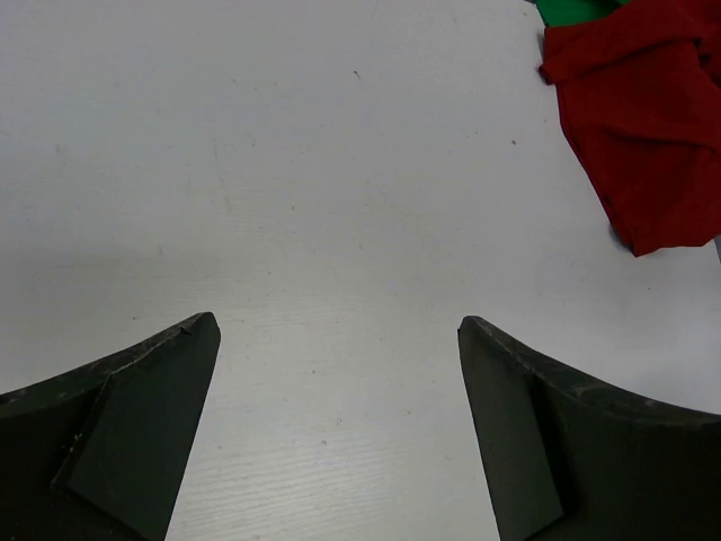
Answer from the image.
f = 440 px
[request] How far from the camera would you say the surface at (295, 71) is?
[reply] 410 mm.
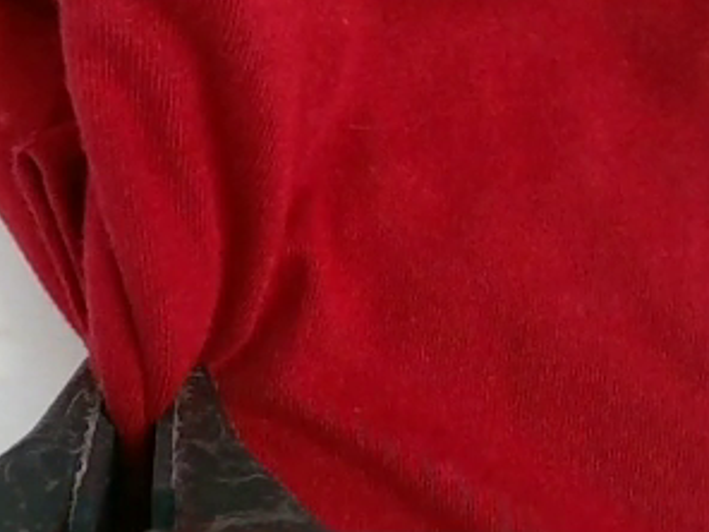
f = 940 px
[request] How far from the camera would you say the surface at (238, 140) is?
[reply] 124 mm.
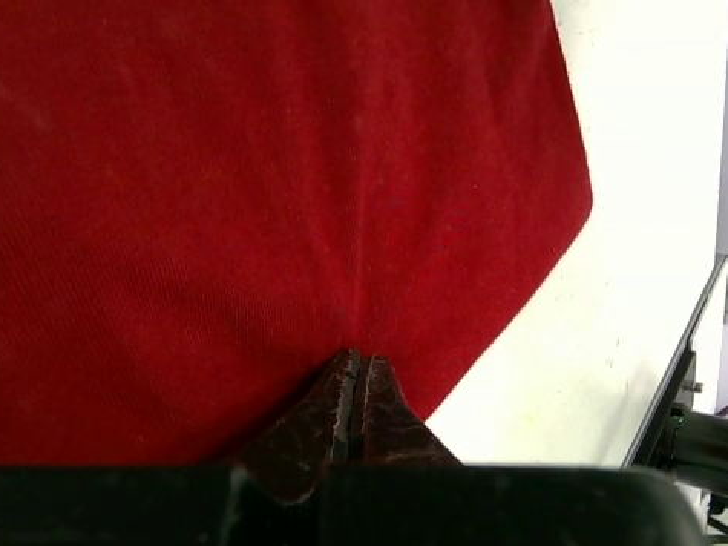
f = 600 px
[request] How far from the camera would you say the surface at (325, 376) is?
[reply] 125 mm.
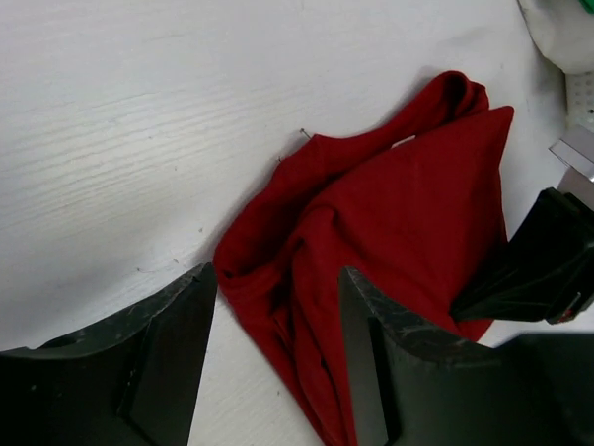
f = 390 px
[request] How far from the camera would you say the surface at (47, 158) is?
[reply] 161 mm.
